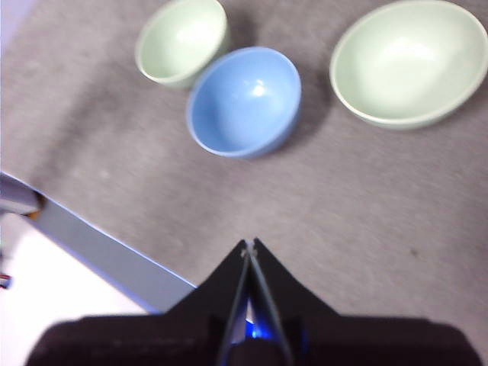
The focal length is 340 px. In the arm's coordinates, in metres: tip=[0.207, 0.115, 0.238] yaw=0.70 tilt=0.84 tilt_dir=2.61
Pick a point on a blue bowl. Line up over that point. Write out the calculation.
Blue bowl: pixel (245, 101)
Spot straight below the gripper: (330, 299)
Error right in the picture ≈ -0.086 m
Error up in the picture ≈ 0.244 m
Picture right, in the arm's axes = (cos(yaw), sin(yaw)) = (cos(0.70), sin(0.70)) = (0.765, 0.644)
Picture up, in the arm's axes = (-sin(yaw), cos(yaw)) = (-0.644, 0.765)
Move = error right × picture right + error up × picture up = -0.086 × (0.765, 0.644) + 0.244 × (-0.644, 0.765) = (-0.223, 0.131) m
Goal = tip + move = (0.207, 0.115) + (-0.223, 0.131) = (-0.016, 0.246) m
Length of the move = √((-0.223)² + 0.131²) = 0.259 m
Lined up already (within 0.02 m)? 0.259 ≥ 0.02, so no
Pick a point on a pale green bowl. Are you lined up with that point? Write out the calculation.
Pale green bowl: pixel (410, 61)
Spot straight below the gripper: (330, 299)
Error right in the picture ≈ 0.109 m
Error up in the picture ≈ 0.243 m
Picture right, in the arm's axes = (cos(yaw), sin(yaw)) = (cos(0.70), sin(0.70)) = (0.765, 0.644)
Picture up, in the arm's axes = (-sin(yaw), cos(yaw)) = (-0.644, 0.765)
Move = error right × picture right + error up × picture up = 0.109 × (0.765, 0.644) + 0.243 × (-0.644, 0.765) = (-0.073, 0.256) m
Goal = tip + move = (0.207, 0.115) + (-0.073, 0.256) = (0.134, 0.371) m
Length of the move = √((-0.073)² + 0.256²) = 0.266 m
Lined up (within 0.02 m)? 0.266 ≥ 0.02, so no
